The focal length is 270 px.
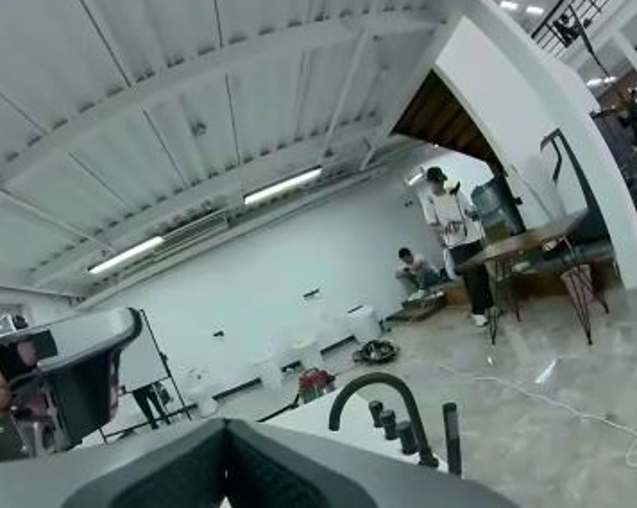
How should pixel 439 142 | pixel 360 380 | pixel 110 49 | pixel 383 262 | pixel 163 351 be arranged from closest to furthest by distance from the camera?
pixel 360 380 → pixel 110 49 → pixel 163 351 → pixel 439 142 → pixel 383 262

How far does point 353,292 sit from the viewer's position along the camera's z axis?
4907 millimetres

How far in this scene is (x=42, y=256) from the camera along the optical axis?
2357mm

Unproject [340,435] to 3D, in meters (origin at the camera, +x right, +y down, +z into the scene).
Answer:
(0.118, 0.663, 0.900)

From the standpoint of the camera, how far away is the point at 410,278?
505.5 centimetres

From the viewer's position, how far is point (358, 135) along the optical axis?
12.834 feet

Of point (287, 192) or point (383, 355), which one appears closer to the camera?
point (383, 355)

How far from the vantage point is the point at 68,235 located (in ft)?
7.935

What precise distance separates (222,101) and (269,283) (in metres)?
2.990

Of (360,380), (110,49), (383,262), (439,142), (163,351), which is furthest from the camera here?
(383,262)

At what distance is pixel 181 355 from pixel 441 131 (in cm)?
559.4

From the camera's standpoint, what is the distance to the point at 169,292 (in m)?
4.036

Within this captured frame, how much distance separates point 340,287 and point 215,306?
221.3 centimetres

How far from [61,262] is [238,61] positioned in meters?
3.360

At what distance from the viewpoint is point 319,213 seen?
5.029 metres

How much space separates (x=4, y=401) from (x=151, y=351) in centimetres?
334.8

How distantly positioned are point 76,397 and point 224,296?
14.491 ft

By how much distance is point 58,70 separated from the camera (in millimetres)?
1030

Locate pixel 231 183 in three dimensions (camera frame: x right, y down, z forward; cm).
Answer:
(-108.2, -94.0, 335.2)

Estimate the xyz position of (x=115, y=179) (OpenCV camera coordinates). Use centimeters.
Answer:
(-202.0, -84.4, 224.0)

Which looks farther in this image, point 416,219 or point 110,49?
point 416,219

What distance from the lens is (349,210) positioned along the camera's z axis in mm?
5216

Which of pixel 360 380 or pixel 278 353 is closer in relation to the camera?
pixel 360 380
